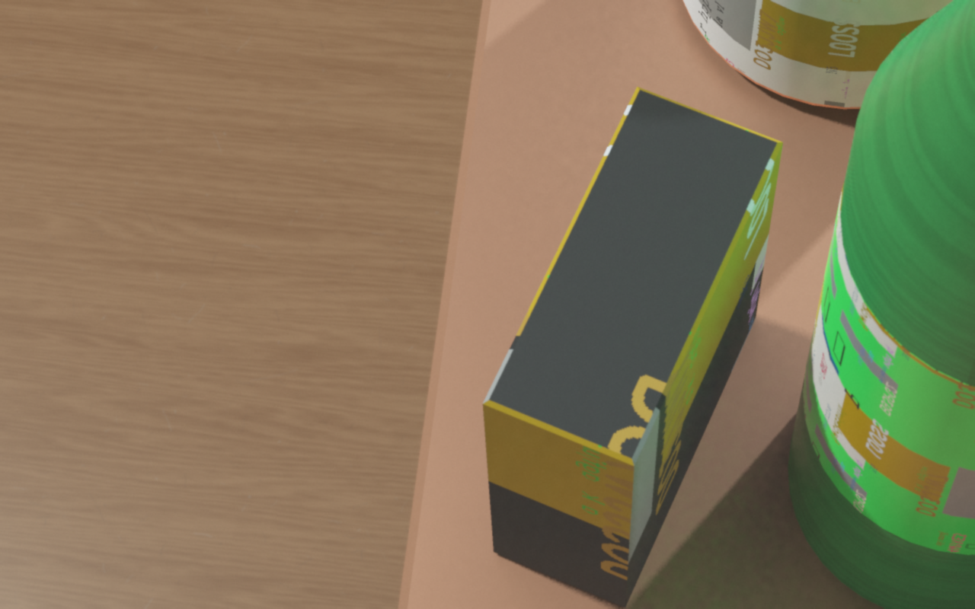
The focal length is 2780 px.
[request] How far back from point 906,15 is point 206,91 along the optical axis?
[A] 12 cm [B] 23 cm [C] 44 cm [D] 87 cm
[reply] [D] 87 cm
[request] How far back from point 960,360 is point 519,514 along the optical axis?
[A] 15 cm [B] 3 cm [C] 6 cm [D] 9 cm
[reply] [D] 9 cm
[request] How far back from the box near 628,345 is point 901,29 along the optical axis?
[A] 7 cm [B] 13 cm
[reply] [A] 7 cm
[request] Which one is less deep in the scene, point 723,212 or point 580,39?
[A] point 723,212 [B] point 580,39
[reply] [A] point 723,212
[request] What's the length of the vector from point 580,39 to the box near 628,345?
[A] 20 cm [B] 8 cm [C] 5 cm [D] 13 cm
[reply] [D] 13 cm
